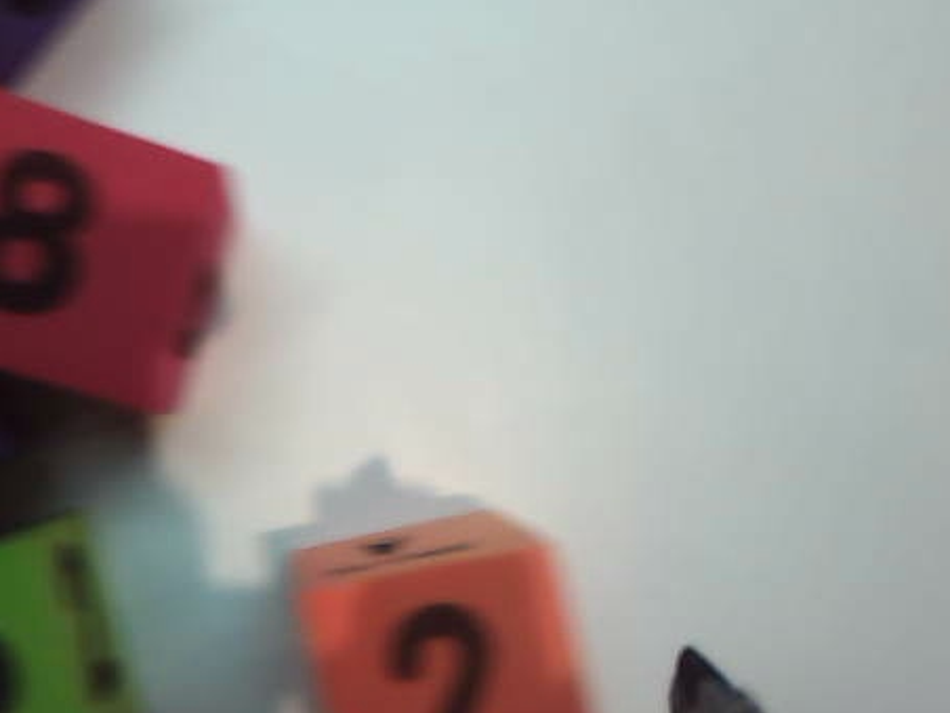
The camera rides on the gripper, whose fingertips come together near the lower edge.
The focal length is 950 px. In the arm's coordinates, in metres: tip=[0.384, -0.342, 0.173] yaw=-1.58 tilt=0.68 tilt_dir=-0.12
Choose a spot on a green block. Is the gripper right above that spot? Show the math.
Green block: pixel (5, 623)
Spot straight below the gripper: (292, 571)
Error right in the image ≈ -0.049 m
Error up in the image ≈ -0.007 m
Image right, in the arm's axes = (cos(yaw), sin(yaw)) = (cos(-1.58), sin(-1.58)) = (-0.009, -1.000)
Image up, in the arm's axes = (-sin(yaw), cos(yaw)) = (1.000, -0.009)
Move = error right × image right + error up × image up = -0.049 × (-0.009, -1.000) + (-0.007) × (1.000, -0.009) = (-0.007, 0.049) m
Goal = tip + move = (0.384, -0.342) + (-0.007, 0.049) = (0.377, -0.293) m
Length of the move = √((-0.007)² + 0.049²) = 0.049 m
Lined up (within 0.02 m)? 0.049 ≥ 0.02, so no
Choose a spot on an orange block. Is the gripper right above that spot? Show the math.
Orange block: pixel (436, 623)
Spot straight below the gripper: (292, 571)
Error right in the image ≈ 0.026 m
Error up in the image ≈ -0.007 m
Image right, in the arm's axes = (cos(yaw), sin(yaw)) = (cos(-1.58), sin(-1.58)) = (-0.009, -1.000)
Image up, in the arm's axes = (-sin(yaw), cos(yaw)) = (1.000, -0.009)
Move = error right × image right + error up × image up = 0.026 × (-0.009, -1.000) + (-0.007) × (1.000, -0.009) = (-0.007, -0.026) m
Goal = tip + move = (0.384, -0.342) + (-0.007, -0.026) = (0.377, -0.368) m
Length of the move = √((-0.007)² + (-0.026)²) = 0.027 m
Lined up (within 0.02 m)? 0.027 ≥ 0.02, so no
